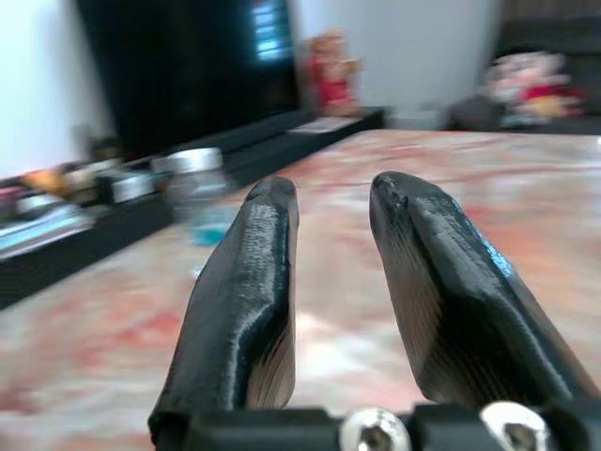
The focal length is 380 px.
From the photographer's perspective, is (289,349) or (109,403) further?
(109,403)

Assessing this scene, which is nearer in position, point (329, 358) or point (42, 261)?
point (329, 358)

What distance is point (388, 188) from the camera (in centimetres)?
8.5

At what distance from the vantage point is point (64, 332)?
355 mm

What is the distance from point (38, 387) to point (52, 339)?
62mm

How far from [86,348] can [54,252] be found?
0.804m

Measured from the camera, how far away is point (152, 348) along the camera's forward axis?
12.55 inches

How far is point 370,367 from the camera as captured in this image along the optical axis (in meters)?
0.267

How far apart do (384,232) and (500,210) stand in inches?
17.22

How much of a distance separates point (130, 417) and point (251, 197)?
0.246 metres

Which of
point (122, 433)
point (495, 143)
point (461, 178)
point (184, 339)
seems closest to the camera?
point (184, 339)

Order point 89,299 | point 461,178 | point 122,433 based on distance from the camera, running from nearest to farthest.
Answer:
point 122,433 → point 89,299 → point 461,178

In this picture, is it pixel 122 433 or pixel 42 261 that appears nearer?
pixel 122 433

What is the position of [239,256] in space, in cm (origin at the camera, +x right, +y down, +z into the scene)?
(-1.0, 0.6, 6.3)

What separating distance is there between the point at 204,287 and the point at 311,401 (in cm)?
21.5

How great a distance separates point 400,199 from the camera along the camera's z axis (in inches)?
3.07

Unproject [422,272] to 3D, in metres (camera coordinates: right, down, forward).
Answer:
(0.022, 0.009, 0.066)

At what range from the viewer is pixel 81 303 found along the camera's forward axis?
1.298ft

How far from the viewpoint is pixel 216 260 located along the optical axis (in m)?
0.066

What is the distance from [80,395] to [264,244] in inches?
11.55

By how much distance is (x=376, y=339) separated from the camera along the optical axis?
0.291m

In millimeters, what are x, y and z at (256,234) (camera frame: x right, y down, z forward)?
(-7, 3, 67)

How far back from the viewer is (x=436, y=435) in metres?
0.051
